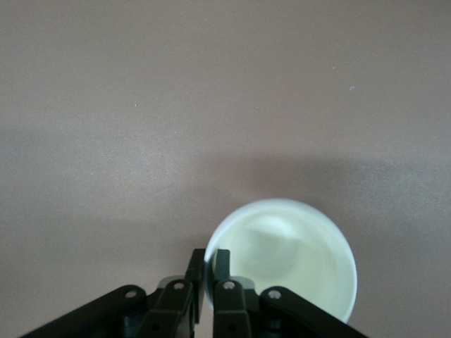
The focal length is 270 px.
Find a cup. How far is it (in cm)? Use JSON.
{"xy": [282, 242], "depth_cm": 20.2}
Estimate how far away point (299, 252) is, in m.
0.19
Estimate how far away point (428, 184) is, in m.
0.22
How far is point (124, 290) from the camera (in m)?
0.11
